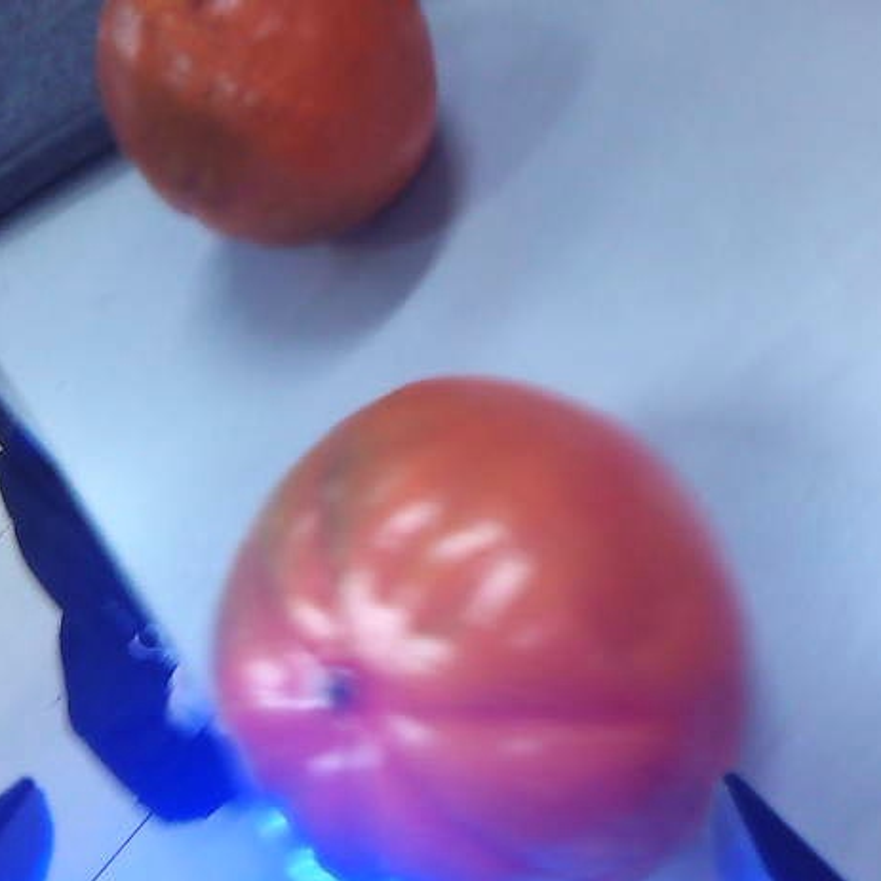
With depth held fixed, what translation aligns the gripper with the orange near (480, 638)?
-> Right 1.1 cm / up 0.9 cm
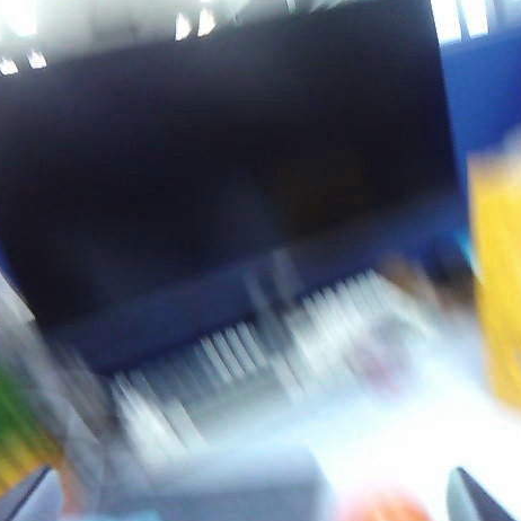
With depth held fixed, what translation aligns the gripper with the orange near (386, 518)?
A) left 7.0 cm / down 26.0 cm B) right 7.0 cm / up 26.0 cm C) left 7.0 cm / up 26.0 cm D) right 7.0 cm / down 26.0 cm
-> D) right 7.0 cm / down 26.0 cm
